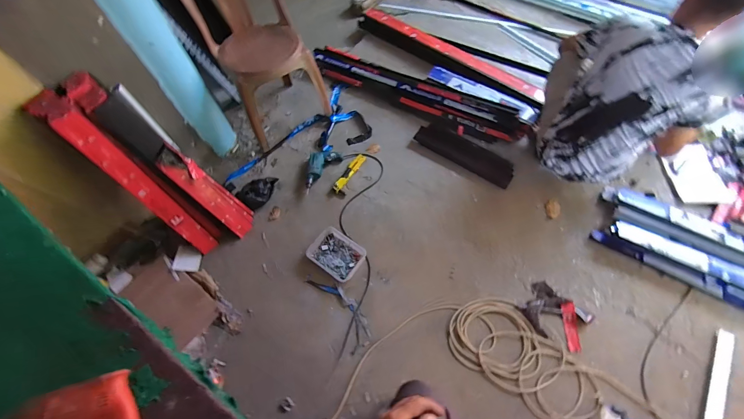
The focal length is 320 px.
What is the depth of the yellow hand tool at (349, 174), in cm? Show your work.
Edge pixels: (362, 155), (334, 192)
Real size across the line of sight ≈ 23.0 cm
Size in pixels = √((362 - 334)² + (192 - 155)²) = 46 px
Depth = focal length × real size / size in pixels = 320 × 23.0 / 46 = 160.0 cm
